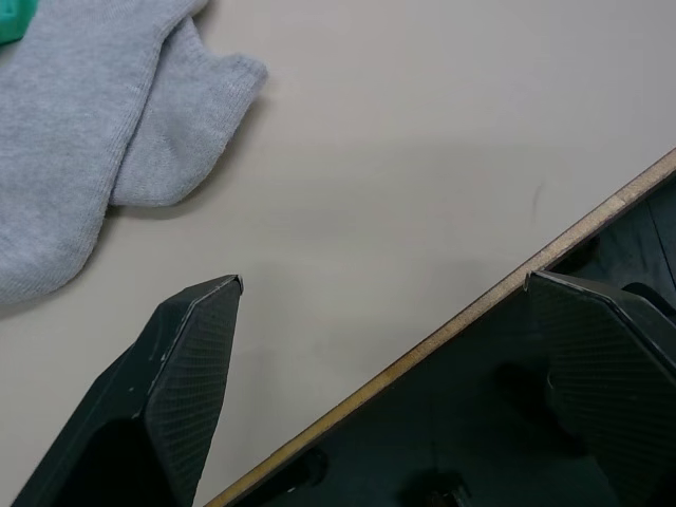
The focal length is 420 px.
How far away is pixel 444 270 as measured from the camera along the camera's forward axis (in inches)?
4.97

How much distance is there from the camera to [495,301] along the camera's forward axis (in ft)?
0.396

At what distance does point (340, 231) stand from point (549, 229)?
0.065 metres

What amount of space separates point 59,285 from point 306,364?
0.095m

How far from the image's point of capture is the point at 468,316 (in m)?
0.121

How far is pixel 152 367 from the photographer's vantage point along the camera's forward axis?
61mm

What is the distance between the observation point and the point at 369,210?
13.8cm

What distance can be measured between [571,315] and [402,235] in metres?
0.061

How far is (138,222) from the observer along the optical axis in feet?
0.495

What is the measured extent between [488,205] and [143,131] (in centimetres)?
13.0

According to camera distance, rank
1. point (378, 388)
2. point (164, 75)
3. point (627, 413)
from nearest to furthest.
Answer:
point (627, 413) → point (378, 388) → point (164, 75)

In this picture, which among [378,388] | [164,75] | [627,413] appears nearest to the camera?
[627,413]

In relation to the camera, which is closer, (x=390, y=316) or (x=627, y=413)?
(x=627, y=413)

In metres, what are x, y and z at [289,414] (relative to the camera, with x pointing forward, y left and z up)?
(0.118, 0.014, -0.046)

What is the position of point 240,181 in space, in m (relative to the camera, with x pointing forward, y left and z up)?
(0.146, 0.034, 0.025)

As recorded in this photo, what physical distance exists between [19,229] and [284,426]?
0.421 ft

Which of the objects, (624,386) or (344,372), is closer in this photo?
(624,386)

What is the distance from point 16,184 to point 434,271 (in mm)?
164

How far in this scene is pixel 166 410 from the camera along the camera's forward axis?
6.0 centimetres

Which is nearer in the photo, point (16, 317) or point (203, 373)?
point (203, 373)

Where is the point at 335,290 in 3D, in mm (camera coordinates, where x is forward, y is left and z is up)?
(129, 1, -12)

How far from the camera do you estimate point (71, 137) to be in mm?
164

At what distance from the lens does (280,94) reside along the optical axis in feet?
0.509
